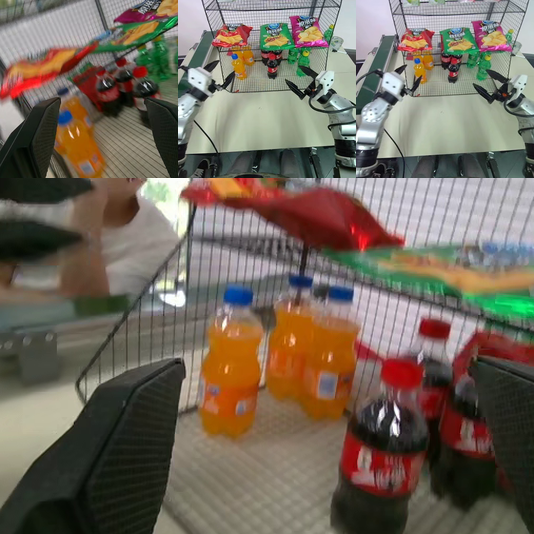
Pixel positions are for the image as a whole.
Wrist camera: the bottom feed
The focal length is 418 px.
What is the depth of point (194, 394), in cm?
49.2
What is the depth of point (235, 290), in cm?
41.3
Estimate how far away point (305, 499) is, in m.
0.348
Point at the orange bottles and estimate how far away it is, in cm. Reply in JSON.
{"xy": [230, 361], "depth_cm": 42.3}
